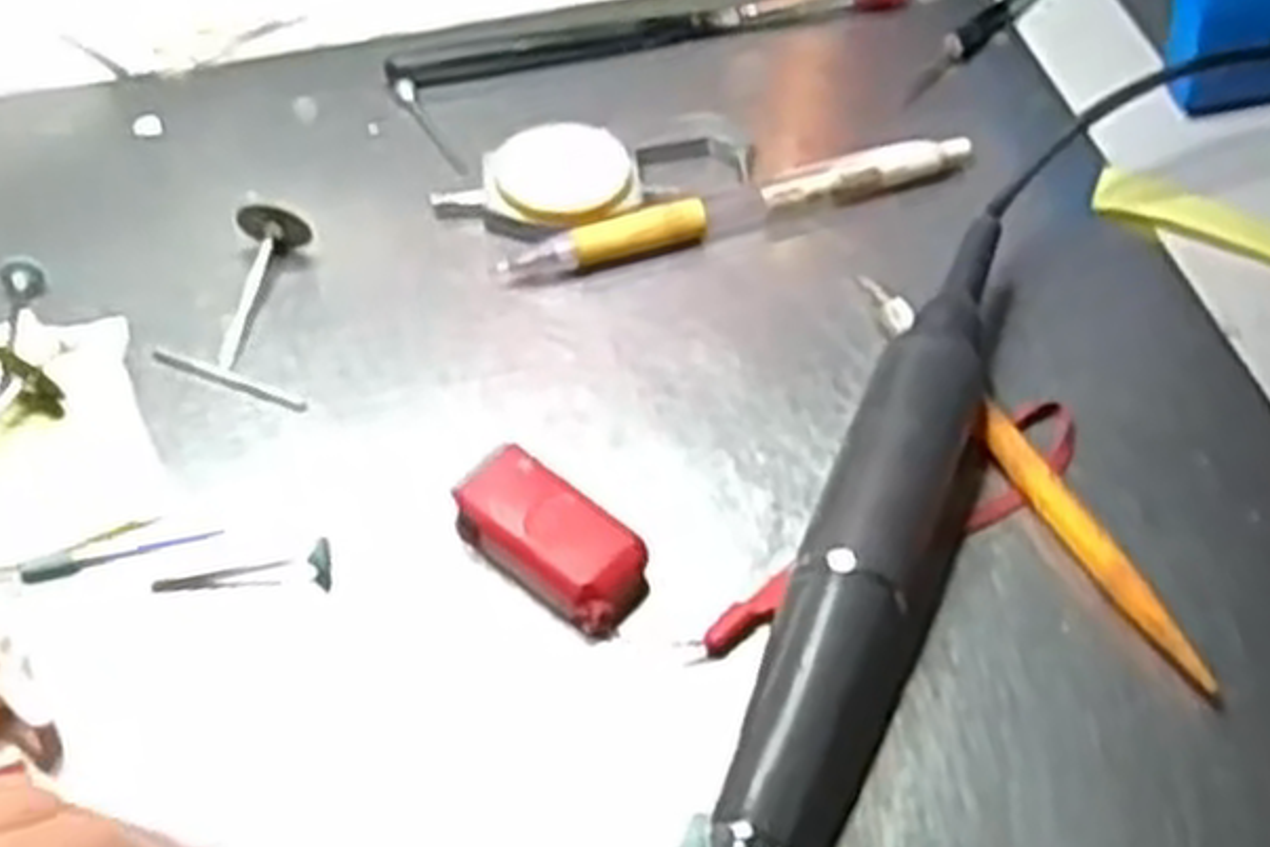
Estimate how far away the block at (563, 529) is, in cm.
37.4
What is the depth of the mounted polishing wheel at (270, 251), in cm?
41.5
